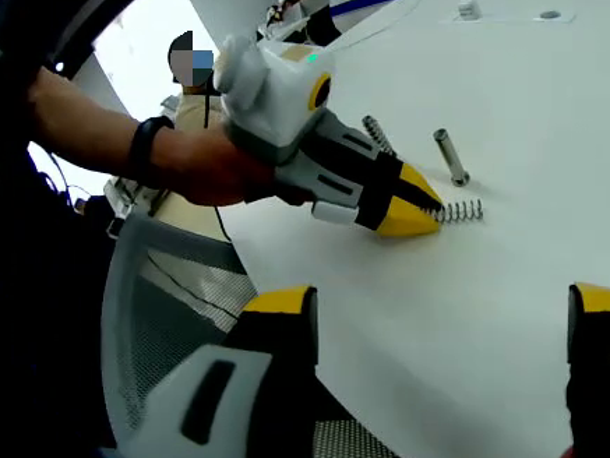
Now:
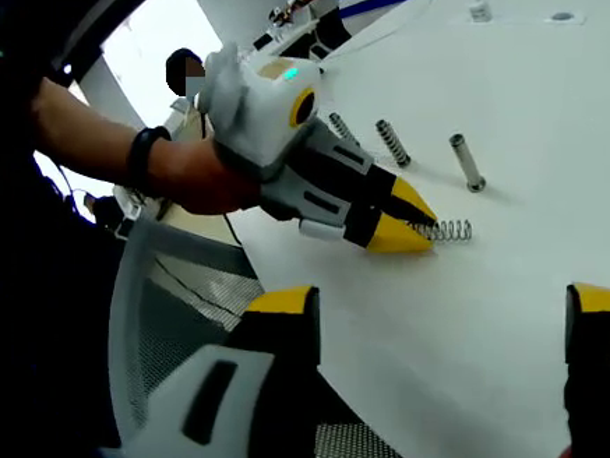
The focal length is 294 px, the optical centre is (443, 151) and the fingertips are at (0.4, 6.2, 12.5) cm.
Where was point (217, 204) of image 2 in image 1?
[221, 193]
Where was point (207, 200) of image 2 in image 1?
[211, 188]
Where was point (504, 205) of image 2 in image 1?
[494, 200]
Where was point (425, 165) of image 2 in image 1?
[410, 159]
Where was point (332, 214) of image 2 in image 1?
[347, 195]
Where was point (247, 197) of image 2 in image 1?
[257, 183]
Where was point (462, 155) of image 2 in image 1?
[446, 150]
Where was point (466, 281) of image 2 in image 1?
[467, 274]
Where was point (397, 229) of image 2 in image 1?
[407, 211]
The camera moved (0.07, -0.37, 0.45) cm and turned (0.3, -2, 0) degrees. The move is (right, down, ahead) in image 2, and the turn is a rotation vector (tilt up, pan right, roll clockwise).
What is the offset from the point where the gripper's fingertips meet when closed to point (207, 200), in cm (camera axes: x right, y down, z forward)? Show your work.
Match in image 1: (211, 188)
Lens distortion: too large to triangulate
Depth ≈ 17.4 cm
Right of the camera ≈ -18.6 cm
Down from the camera ≈ 3.9 cm
From the fingertips = (right, down, depth) - fingertips = (-18.6, 3.9, 17.4) - (0.4, 6.2, 12.5) = (-19.0, -2.3, 4.9) cm
Would the fingertips close on that exact spot? no
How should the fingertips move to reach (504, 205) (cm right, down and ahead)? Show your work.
Match in image 1: (494, 200)
Lens distortion: small
With the camera's turn undone = (494, 200) rotated by (-0.3, 2, 0) degrees = (505, 202)
Disparity in y = 202 - 205 = -3 px, too small to triangulate
Depth ≈ 23.7 cm
Right of the camera ≈ 5.0 cm
Down from the camera ≈ 4.5 cm
From the fingertips = (right, down, depth) - fingertips = (5.0, 4.5, 23.7) - (0.4, 6.2, 12.5) = (4.6, -1.7, 11.2) cm
Would the fingertips close on that exact spot? no
